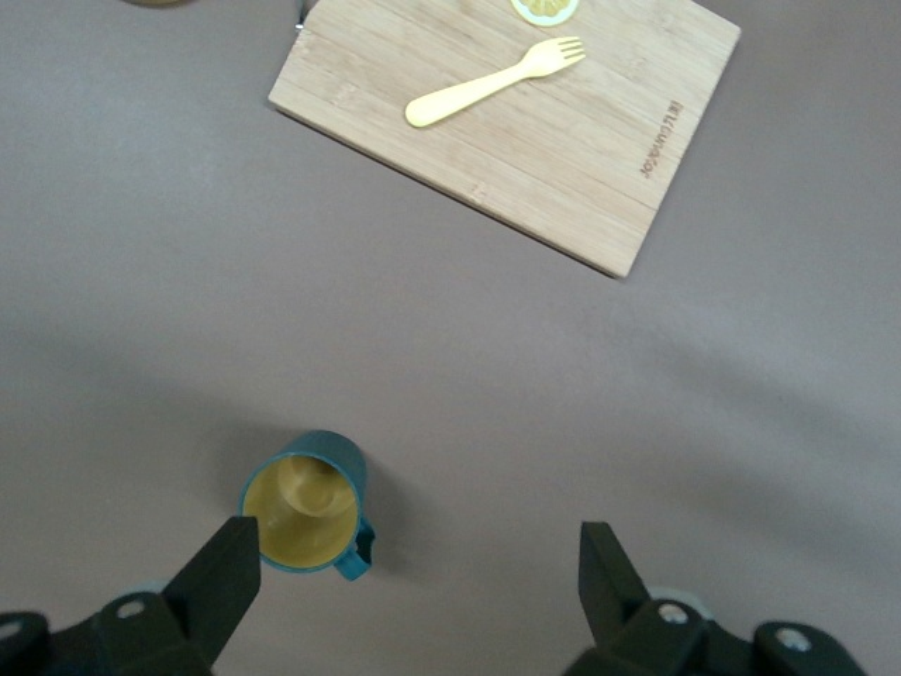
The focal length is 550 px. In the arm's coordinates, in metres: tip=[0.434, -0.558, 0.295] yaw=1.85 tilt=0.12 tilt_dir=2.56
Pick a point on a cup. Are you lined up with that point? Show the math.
Cup: at (304, 493)
Going straight down, the gripper lands at: (410, 414)
Error right in the image ≈ -0.090 m
Error up in the image ≈ -0.065 m
Image right, in the arm's axes = (cos(yaw), sin(yaw)) = (cos(1.85), sin(1.85)) = (-0.276, 0.961)
Image up, in the arm's axes = (-sin(yaw), cos(yaw)) = (-0.961, -0.276)
Move = error right × image right + error up × image up = -0.090 × (-0.276, 0.961) + (-0.065) × (-0.961, -0.276) = (0.087, -0.069) m
New position = tip + move = (0.434, -0.558) + (0.087, -0.069) = (0.521, -0.627) m
Length of the move = √(0.087² + (-0.069)²) = 0.111 m
Lined up (within 0.02 m)? 0.111 ≥ 0.02, so no
